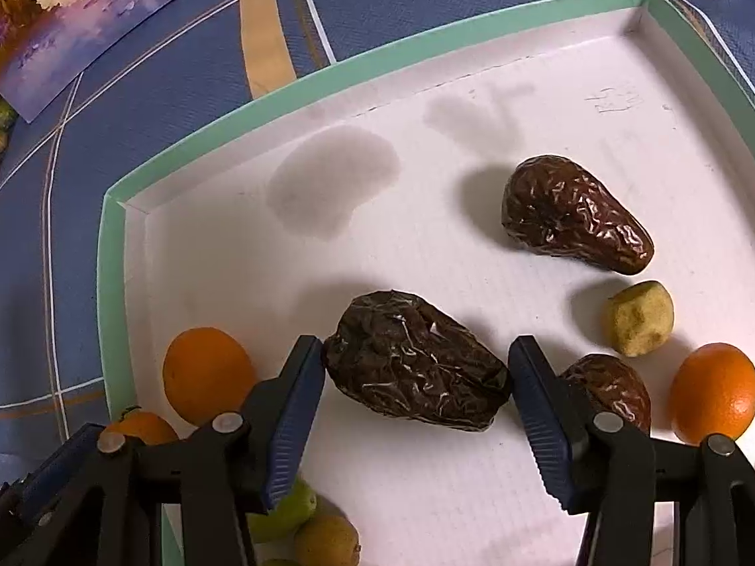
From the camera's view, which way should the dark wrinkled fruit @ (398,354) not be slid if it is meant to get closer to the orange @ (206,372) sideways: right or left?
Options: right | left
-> right
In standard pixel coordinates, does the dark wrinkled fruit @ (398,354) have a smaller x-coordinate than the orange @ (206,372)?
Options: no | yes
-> no
